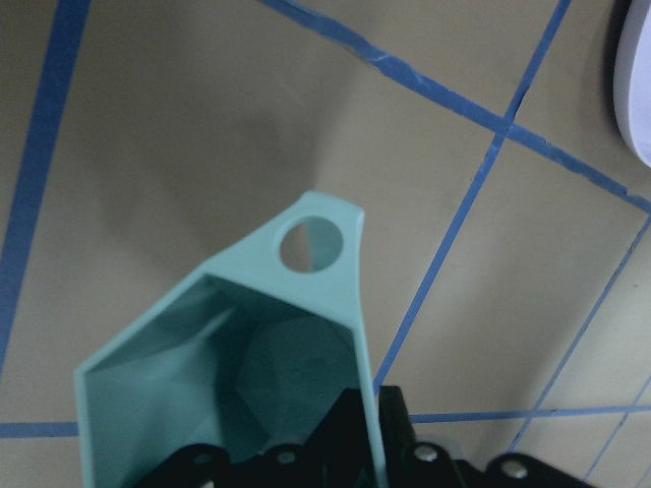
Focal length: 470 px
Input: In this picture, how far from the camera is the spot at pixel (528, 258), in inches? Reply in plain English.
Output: In this image, the depth of the spot at pixel (528, 258) is roughly 14.9 in.
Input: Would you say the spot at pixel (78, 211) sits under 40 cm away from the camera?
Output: yes
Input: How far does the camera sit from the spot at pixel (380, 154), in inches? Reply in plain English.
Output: The z-distance from the camera to the spot at pixel (380, 154) is 10.5 in.
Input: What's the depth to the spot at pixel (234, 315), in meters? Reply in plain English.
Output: In this image, the depth of the spot at pixel (234, 315) is roughly 0.191 m.
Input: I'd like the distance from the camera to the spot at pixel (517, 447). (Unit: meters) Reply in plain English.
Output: Along the camera's viewing axis, the spot at pixel (517, 447) is 0.523 m out.
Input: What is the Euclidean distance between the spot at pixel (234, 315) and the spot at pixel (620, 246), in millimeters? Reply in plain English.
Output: Measured point to point, the spot at pixel (234, 315) and the spot at pixel (620, 246) are 402 mm apart.
